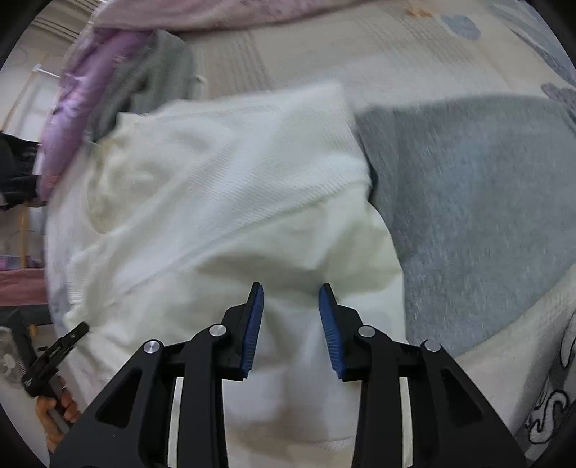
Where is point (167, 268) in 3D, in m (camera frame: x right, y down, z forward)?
(-0.081, 0.022, 0.137)

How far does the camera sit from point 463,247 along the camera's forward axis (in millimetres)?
110

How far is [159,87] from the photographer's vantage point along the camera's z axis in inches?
8.57

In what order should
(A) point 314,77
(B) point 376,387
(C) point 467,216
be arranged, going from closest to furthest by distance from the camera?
(B) point 376,387, (C) point 467,216, (A) point 314,77

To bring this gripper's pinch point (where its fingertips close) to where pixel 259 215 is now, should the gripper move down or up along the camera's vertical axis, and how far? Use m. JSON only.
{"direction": "up", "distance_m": 0.049}

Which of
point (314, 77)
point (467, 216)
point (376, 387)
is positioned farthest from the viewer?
point (314, 77)

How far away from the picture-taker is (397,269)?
120mm

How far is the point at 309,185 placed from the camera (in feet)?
0.40

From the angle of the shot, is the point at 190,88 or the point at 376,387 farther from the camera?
the point at 190,88

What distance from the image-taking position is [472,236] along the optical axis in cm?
10.8

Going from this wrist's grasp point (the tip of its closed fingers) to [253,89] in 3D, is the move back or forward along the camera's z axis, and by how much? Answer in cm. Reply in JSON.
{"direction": "forward", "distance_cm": 5.8}

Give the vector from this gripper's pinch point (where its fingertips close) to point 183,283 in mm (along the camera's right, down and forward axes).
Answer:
(-68, -6, 3)

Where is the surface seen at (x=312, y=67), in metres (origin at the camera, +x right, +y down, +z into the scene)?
(0.025, -0.162, 0.168)

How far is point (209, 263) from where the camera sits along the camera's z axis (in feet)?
0.42

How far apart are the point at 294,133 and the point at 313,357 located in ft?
0.45

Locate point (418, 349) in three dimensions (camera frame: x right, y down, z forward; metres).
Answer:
(0.051, 0.043, 0.068)

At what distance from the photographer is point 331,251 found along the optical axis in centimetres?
11.8

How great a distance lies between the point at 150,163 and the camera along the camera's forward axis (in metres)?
0.15

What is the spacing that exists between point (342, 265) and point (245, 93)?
0.19m

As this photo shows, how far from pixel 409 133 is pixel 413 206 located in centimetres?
5.5

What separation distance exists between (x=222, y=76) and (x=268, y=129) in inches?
6.01

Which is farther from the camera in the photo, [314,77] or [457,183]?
[314,77]

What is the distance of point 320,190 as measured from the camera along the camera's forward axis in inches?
4.74

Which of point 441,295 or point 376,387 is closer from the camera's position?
point 376,387

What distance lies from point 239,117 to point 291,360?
0.17 m

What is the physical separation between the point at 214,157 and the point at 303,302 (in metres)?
0.11

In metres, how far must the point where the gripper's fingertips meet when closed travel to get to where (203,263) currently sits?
0.06
